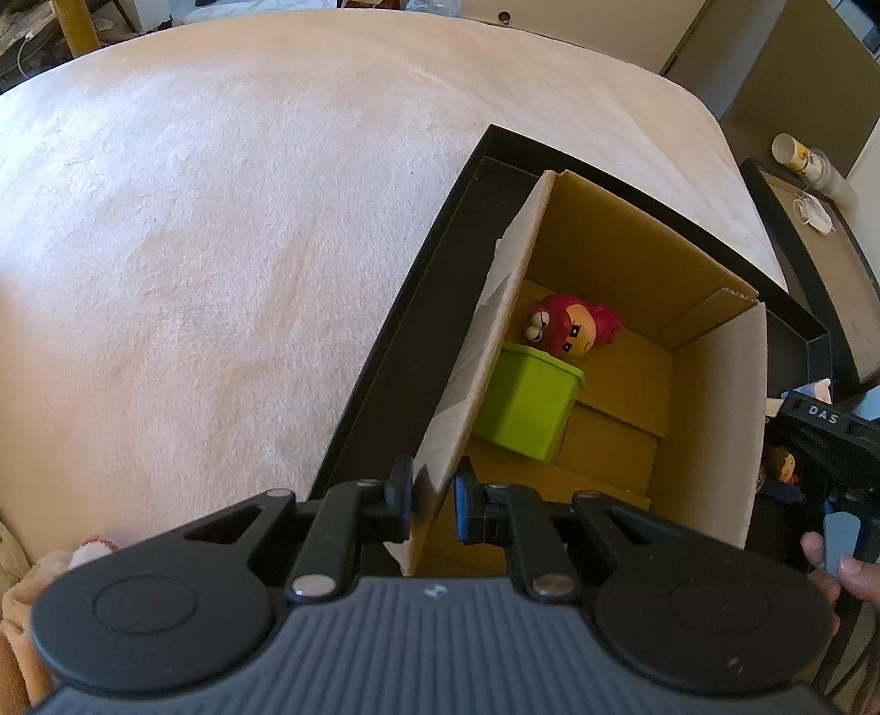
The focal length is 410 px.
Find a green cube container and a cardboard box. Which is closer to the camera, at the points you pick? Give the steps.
Green cube container: at (529, 395), depth ≈ 18.1 cm
Cardboard box: at (664, 428), depth ≈ 23.0 cm
Compare the depths: 18.1 < 23.0
Answer: green cube container
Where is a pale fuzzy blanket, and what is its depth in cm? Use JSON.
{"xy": [221, 199], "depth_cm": 24.9}
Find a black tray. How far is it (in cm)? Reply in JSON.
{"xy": [399, 388], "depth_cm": 22.4}
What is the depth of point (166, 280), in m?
0.223
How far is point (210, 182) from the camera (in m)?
0.254
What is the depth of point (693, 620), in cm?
4.2
